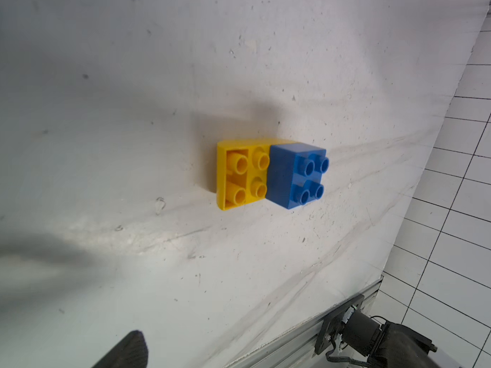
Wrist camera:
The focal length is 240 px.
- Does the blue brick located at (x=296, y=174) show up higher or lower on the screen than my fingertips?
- Higher.
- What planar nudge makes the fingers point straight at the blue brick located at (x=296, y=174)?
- Right 1.6cm, up 4.3cm.
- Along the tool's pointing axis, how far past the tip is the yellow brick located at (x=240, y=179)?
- 5.9cm.
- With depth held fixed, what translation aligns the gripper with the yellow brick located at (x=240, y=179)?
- Left 1.5cm, up 4.3cm.
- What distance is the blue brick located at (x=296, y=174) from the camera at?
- 13.4cm.
